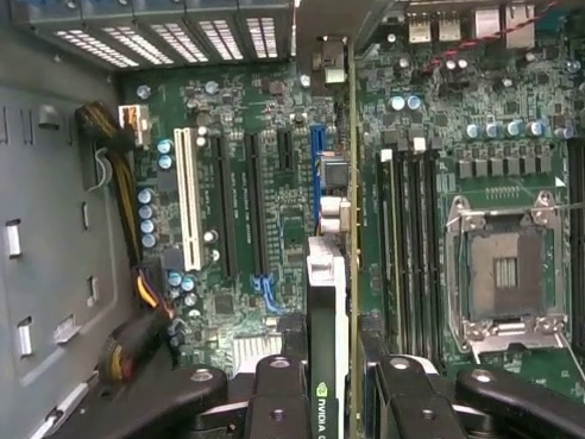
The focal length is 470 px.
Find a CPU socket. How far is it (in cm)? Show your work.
Pixel: (503, 252)
Opposite edges: (500, 208), (508, 348)
Apparent span = sqrt((508 - 500)^2 + (348 - 208)^2) = 140 px
Real span: about 8.9 cm
Distance from the camera = focal length * real span / apparent span = 470 * 8.9 / 140 = 29.9 cm
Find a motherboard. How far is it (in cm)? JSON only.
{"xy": [496, 149], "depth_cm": 29.6}
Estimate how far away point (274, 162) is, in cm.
29.3
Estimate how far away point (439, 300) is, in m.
0.30
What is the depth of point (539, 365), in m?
0.31
